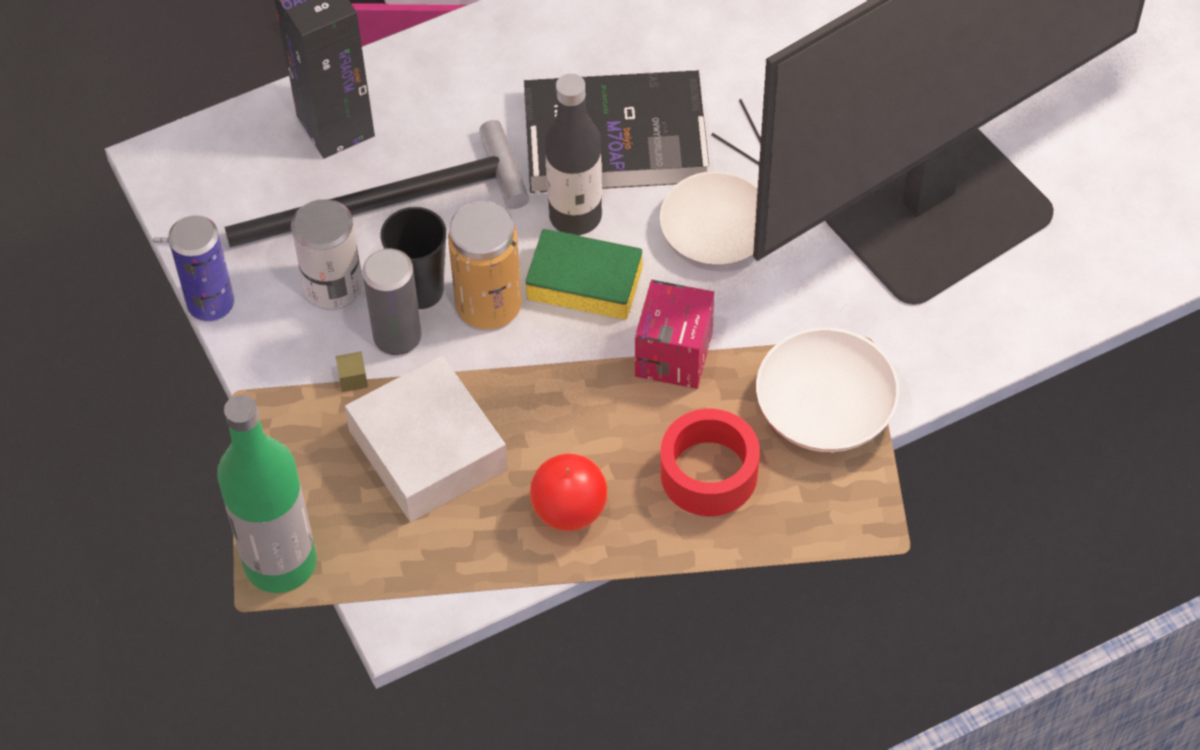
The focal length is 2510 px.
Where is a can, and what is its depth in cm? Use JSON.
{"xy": [327, 253], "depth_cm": 265.7}
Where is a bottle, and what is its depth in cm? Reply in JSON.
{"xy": [264, 503], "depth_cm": 240.9}
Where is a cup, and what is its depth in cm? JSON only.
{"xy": [420, 247], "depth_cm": 273.8}
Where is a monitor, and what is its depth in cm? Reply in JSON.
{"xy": [916, 121], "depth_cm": 260.2}
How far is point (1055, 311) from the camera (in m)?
2.736
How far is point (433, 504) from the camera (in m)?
2.605
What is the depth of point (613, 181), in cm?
282.4
